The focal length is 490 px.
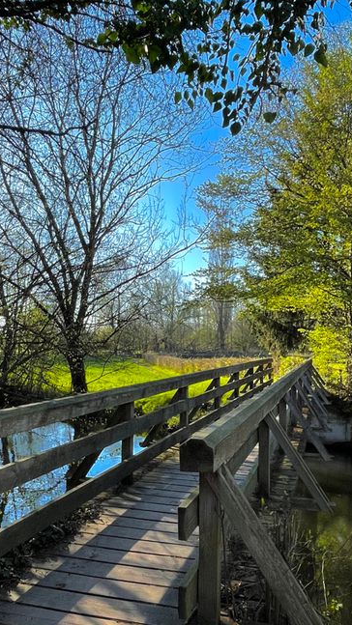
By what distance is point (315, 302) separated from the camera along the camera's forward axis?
507 inches

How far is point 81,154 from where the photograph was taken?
8254mm

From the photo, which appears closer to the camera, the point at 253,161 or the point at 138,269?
the point at 138,269

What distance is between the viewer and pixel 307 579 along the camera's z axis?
13.4 feet

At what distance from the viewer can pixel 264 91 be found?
3793mm

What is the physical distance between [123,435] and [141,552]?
133cm

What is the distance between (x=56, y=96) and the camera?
25.1 ft

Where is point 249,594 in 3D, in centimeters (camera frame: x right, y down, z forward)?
(45, 173, 288)

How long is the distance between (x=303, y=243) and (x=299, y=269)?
0.63 m

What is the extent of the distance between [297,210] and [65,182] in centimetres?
720

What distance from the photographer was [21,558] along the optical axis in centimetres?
318

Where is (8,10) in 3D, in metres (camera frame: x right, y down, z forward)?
(-1.29, -2.31, 3.90)

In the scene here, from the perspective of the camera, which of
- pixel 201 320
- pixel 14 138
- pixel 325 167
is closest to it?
pixel 14 138

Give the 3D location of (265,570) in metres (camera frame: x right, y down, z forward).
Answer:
(0.43, 1.25, 2.27)

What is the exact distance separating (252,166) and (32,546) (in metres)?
14.3

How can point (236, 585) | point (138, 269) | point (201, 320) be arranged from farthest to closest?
point (201, 320)
point (138, 269)
point (236, 585)

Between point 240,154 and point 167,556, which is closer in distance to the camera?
point 167,556

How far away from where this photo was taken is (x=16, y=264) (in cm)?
540

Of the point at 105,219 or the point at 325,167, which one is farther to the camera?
the point at 325,167

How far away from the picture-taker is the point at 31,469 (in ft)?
10.3

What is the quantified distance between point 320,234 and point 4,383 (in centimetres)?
983

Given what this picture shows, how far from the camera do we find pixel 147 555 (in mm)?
3368

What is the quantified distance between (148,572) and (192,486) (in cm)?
205
